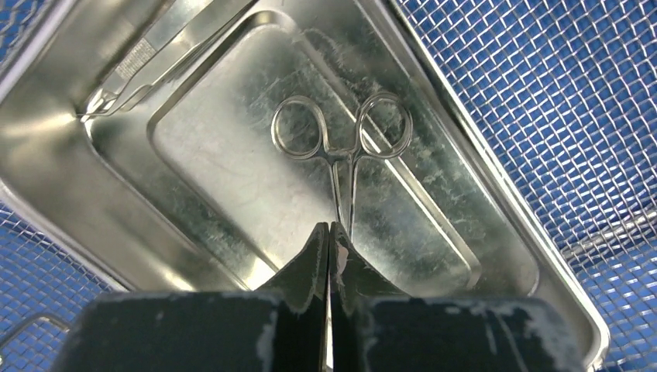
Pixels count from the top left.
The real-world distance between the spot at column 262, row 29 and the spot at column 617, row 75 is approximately 0.146 m.
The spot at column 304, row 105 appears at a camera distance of 0.147 m.
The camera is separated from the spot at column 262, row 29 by 0.135 m.
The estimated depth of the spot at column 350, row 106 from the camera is 0.146 m.
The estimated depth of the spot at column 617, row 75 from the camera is 0.135 m.
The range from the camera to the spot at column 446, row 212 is 0.165 m.
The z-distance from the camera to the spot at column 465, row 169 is 0.155 m.
